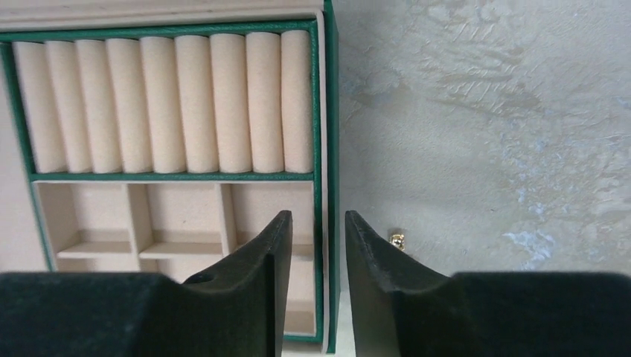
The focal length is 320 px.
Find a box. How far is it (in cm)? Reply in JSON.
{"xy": [143, 221], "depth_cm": 17.1}
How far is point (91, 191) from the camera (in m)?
0.174
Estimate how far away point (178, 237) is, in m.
0.179
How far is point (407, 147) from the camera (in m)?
0.198
